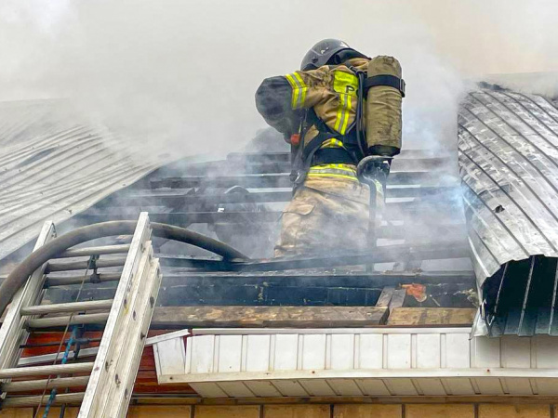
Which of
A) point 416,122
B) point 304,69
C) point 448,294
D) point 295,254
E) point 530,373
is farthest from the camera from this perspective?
point 416,122

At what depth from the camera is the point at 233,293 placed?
4.40 metres

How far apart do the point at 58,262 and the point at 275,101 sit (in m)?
1.94

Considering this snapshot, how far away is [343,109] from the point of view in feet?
18.1

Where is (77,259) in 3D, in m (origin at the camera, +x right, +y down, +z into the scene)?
(-1.20, 0.30, 5.13)

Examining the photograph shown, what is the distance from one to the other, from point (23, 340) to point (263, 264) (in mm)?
1458

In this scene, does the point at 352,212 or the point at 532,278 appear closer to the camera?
the point at 532,278

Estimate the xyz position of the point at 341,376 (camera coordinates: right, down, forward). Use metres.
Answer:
(0.26, 0.70, 3.56)

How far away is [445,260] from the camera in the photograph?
18.3ft

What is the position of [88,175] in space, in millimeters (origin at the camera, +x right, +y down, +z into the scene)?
(-1543, -276, 7005)

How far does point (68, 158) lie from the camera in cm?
753

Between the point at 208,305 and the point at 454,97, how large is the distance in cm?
389

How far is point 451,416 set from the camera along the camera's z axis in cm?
370

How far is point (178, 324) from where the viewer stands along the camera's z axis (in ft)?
12.9

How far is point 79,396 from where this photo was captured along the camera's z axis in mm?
3374

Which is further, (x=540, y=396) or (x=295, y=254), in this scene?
(x=295, y=254)

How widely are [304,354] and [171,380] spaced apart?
0.59 m

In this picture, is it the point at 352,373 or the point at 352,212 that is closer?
the point at 352,373

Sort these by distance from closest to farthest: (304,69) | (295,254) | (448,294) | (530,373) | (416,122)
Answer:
(530,373), (448,294), (295,254), (304,69), (416,122)

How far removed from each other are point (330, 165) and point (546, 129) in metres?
1.62

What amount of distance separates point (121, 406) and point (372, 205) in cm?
238

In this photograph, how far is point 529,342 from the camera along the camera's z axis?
3.49 metres

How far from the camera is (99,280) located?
3.82 m
